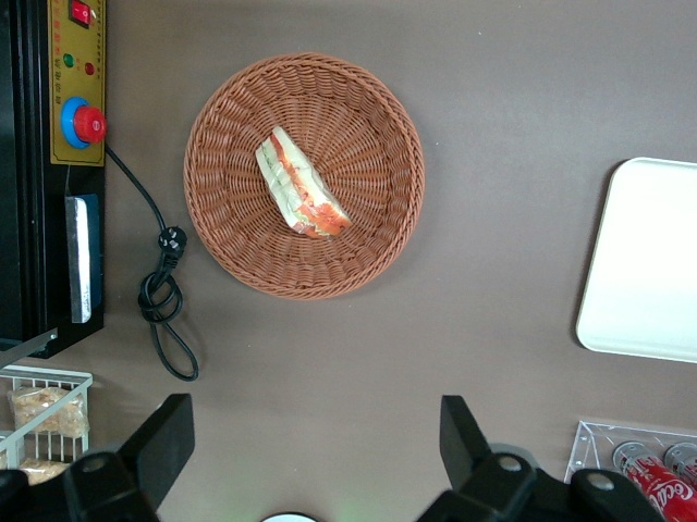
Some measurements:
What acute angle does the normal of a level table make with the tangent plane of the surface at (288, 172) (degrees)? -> 47 degrees
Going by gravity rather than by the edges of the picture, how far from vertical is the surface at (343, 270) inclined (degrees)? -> 36 degrees
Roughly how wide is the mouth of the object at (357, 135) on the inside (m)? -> 0.273 metres
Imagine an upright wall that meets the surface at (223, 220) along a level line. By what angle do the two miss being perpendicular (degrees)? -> 55 degrees
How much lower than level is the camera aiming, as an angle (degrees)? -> 79 degrees
